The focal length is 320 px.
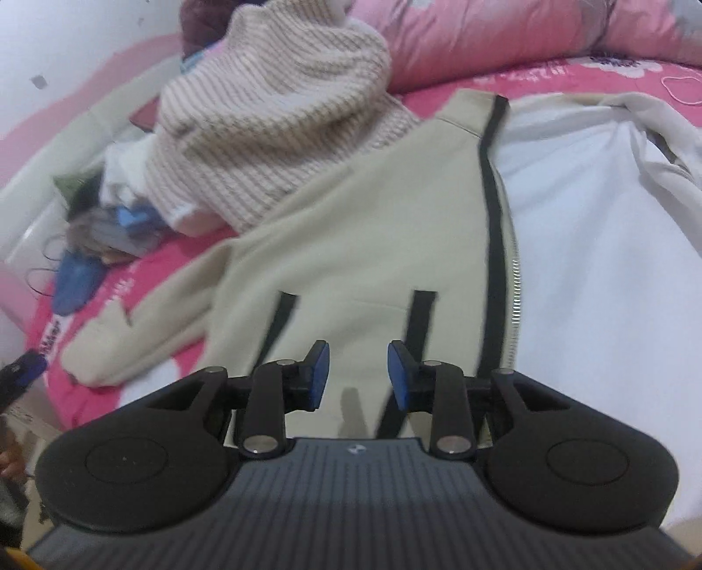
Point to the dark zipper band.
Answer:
[494, 210]

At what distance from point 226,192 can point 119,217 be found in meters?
0.290

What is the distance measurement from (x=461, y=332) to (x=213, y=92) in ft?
1.332

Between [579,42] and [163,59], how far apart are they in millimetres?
1614

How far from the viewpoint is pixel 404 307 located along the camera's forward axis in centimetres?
21.6

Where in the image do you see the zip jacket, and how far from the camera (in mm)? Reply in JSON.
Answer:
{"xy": [351, 228], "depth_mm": 293}

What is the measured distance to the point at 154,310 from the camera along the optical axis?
30.2 cm

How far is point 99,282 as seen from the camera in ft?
1.764

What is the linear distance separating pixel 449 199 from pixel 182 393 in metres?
0.256

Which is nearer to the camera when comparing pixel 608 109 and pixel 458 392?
pixel 458 392

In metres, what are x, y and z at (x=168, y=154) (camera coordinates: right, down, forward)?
(-0.275, -0.173, 0.404)

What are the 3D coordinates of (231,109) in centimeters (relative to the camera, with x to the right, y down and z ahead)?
(-14.7, -19.3, 33.7)

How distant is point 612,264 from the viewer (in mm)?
168

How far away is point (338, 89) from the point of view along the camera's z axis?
382 millimetres

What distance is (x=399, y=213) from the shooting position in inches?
11.21

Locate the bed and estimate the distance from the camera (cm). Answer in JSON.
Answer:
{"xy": [88, 394], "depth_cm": 29.7}

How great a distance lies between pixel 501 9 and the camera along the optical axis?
35.6 centimetres

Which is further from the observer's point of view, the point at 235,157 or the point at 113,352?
the point at 235,157

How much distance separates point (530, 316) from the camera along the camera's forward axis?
174mm

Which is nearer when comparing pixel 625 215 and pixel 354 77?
pixel 625 215

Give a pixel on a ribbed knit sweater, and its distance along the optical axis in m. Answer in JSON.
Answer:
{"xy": [272, 122], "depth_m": 0.339}
